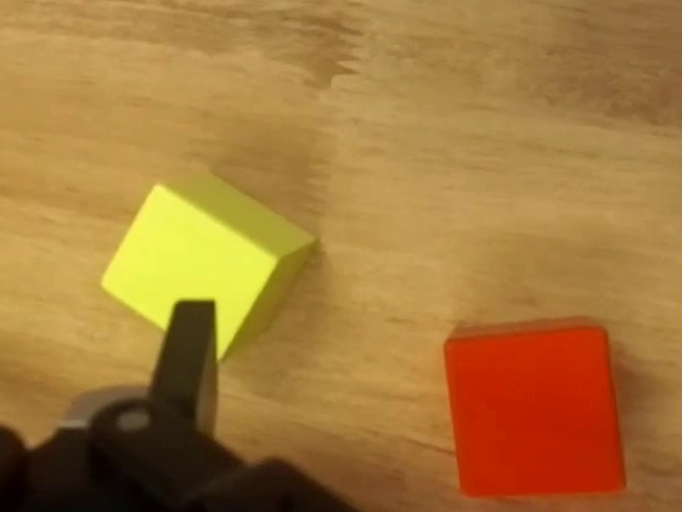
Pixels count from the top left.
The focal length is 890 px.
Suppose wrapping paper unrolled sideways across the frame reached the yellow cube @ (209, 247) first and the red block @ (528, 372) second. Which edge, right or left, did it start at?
Left.
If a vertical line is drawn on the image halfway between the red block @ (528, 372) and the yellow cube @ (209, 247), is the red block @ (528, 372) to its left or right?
Right.
